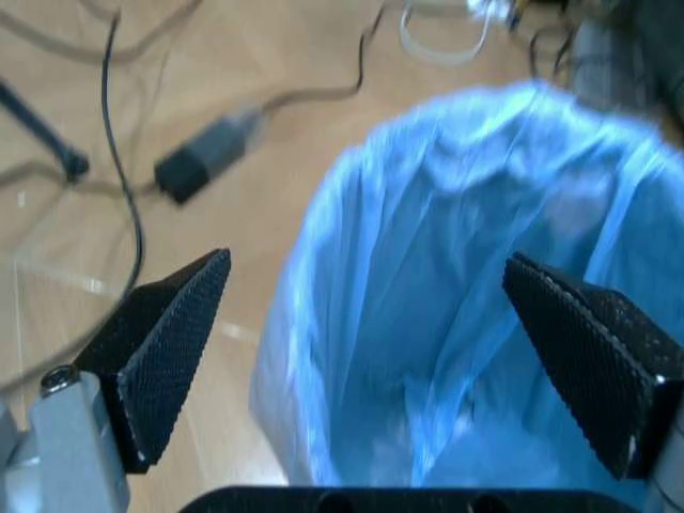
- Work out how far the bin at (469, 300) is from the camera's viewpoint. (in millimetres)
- 280 millimetres
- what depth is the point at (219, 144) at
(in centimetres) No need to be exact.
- 52 centimetres
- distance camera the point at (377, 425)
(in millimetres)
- 345 millimetres
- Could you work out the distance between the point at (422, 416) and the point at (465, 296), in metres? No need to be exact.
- 0.12 metres
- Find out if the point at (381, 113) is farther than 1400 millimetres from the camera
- no
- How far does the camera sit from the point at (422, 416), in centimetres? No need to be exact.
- 35 centimetres
